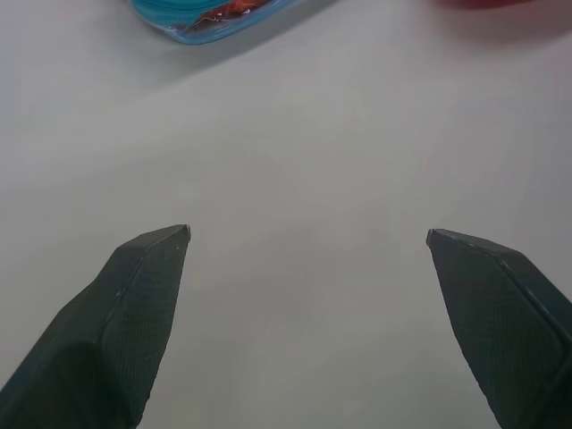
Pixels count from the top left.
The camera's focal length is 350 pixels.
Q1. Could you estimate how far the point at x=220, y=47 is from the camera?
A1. I'd estimate 20.6 cm.

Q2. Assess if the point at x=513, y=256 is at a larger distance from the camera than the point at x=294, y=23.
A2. No

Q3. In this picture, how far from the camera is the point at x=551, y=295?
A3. It's roughly 6.3 cm from the lens.

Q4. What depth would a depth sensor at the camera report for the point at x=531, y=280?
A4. Roughly 6.6 cm from the viewpoint.

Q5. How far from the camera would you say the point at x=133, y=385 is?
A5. I'd say 6.5 cm.

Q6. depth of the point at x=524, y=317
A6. Somewhere near 6.2 cm.

